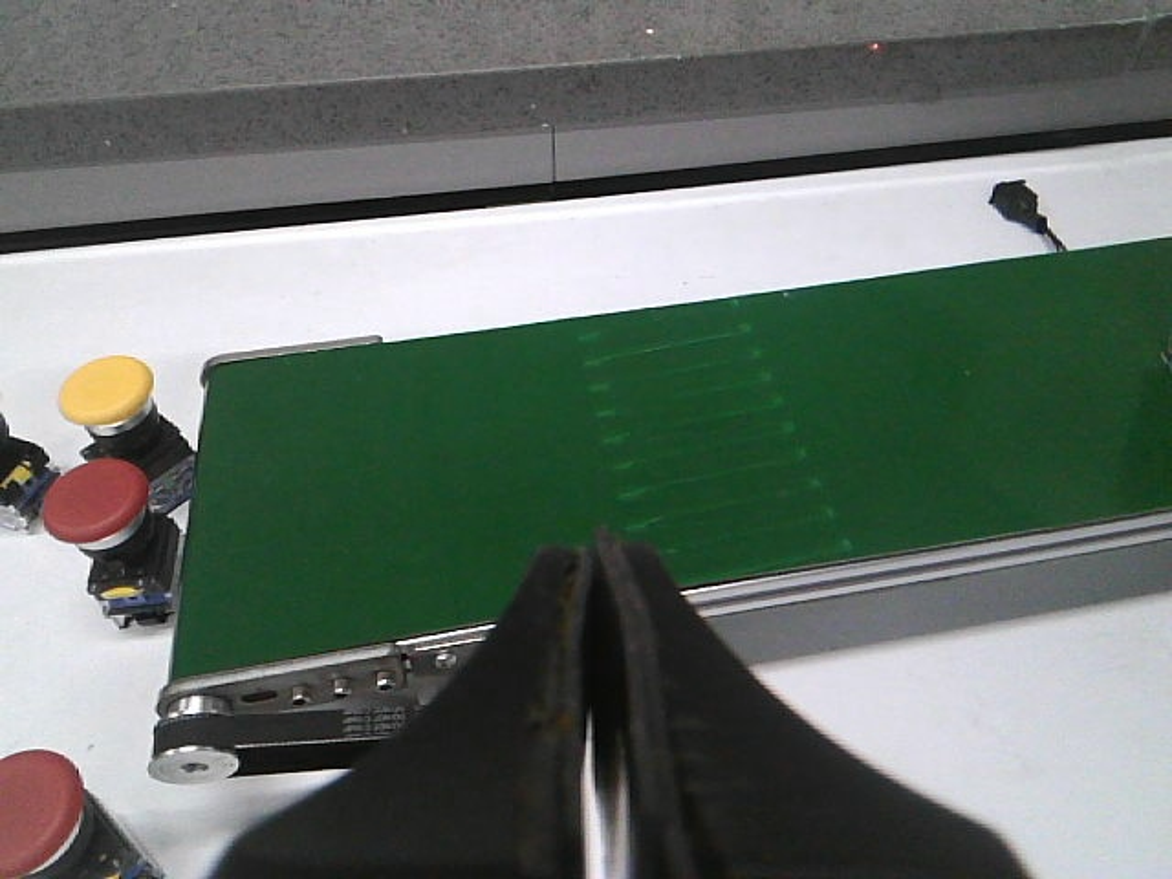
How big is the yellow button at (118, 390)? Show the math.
True span ≈ 3.7 cm
Opposite edges: (61, 390), (151, 390)
Span in pixels = 151 - 61 = 90 px
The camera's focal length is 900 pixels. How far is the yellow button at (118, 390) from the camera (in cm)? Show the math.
Depth = focal length · true span / span in pixels = 900 · 3.7 / 90 = 37.0 cm
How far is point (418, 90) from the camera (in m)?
0.520
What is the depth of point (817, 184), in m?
0.602
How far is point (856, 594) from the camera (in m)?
0.348
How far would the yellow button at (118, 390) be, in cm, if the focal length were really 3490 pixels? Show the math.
Depth = focal length · true span / span in pixels = 3490 · 3.7 / 90 = 143.5 cm
